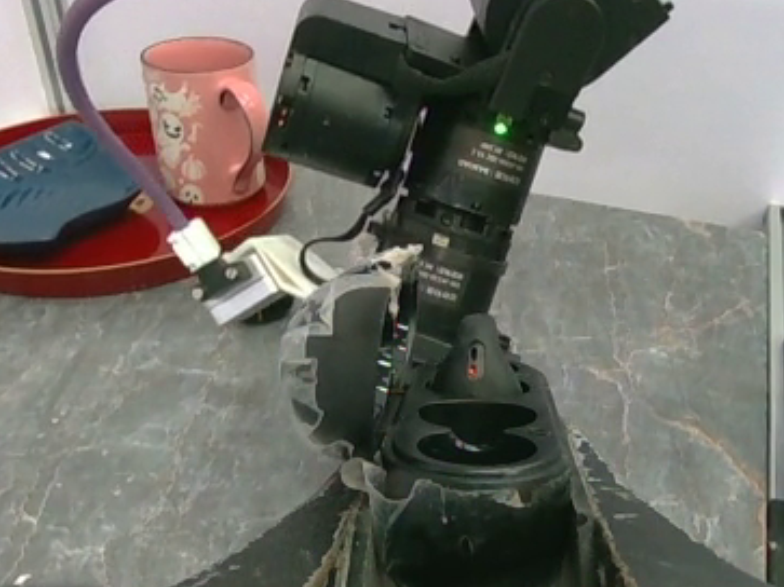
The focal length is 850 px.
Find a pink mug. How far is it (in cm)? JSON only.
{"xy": [201, 117], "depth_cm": 65.2}
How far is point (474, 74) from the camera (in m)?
0.337
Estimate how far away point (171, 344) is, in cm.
56.3
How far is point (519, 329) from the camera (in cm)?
59.9
